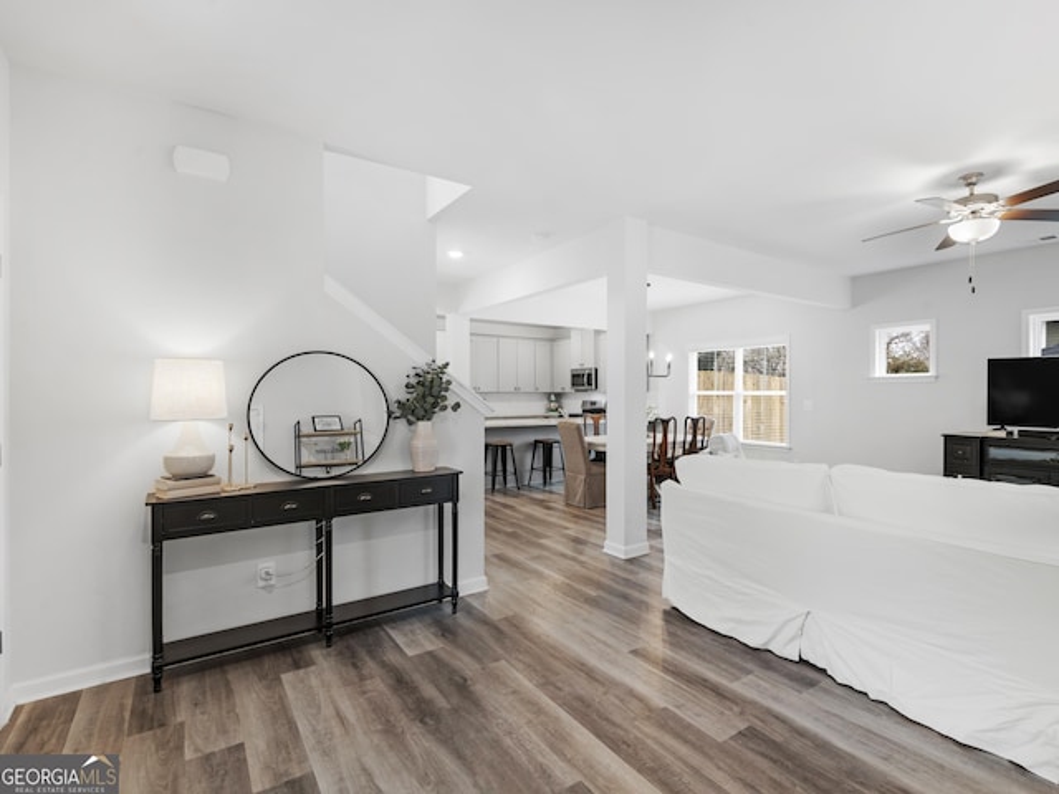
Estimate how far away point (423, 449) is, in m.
3.16
